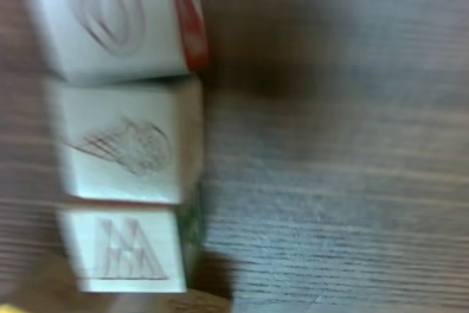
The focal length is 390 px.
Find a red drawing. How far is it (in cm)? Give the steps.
Pixel: (107, 8)
Opposite edges: (79, 22), (145, 22)
Span in pixels = 145 - 79 = 66 px
True span: about 1.4 cm
Depth = focal length * true span / span in pixels = 390 * 1.4 / 66 = 8.3 cm
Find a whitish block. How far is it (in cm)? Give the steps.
Pixel: (128, 127)
Opposite edges: (126, 85), (128, 200)
Span in pixels = sqrt((128 - 126)^2 + (200 - 85)^2) = 115 px
True span: about 2.9 cm
Depth = focal length * true span / span in pixels = 390 * 2.9 / 115 = 9.8 cm
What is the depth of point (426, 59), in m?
0.113
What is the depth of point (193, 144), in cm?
10.9
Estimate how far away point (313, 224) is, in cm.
13.6
